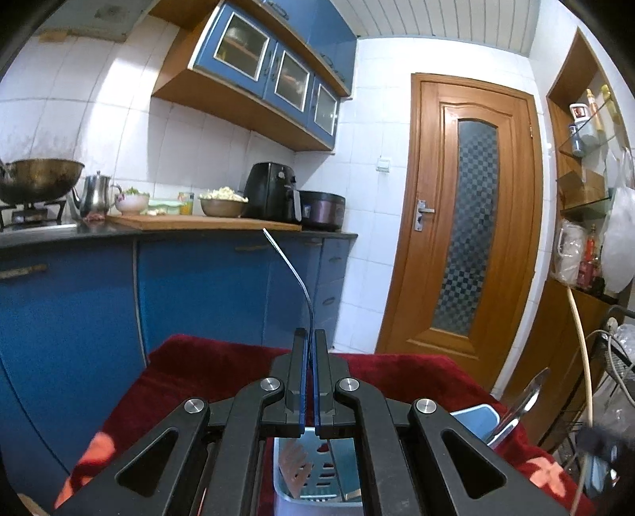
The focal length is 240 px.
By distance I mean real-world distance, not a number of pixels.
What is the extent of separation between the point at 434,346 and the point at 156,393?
1.45 metres

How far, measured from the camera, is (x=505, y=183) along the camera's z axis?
996mm

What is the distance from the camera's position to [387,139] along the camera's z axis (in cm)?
129.4

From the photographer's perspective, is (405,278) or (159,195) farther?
(405,278)

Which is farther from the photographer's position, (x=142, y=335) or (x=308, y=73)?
(x=308, y=73)

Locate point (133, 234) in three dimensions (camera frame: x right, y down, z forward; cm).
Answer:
(-35.1, -7.4, 38.6)

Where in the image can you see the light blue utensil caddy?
[317,492]

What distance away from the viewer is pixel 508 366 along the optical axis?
3.444 ft

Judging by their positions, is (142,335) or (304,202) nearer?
(142,335)

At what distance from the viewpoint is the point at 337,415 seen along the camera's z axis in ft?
0.22

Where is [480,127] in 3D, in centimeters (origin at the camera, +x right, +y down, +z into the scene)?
(99.9, -85.8, 100.5)

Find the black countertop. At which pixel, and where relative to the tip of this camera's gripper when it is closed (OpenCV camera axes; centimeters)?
(178, 232), offset (-29.6, -12.2, 35.2)

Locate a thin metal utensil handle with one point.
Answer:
[295, 273]

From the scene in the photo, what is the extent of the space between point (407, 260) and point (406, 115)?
0.91 m

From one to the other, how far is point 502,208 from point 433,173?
455 mm

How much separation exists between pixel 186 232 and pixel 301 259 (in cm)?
56.6

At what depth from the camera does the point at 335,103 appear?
133.0 centimetres

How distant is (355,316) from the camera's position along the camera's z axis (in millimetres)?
1542

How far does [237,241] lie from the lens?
0.68m

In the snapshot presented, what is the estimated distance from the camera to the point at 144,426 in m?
0.19
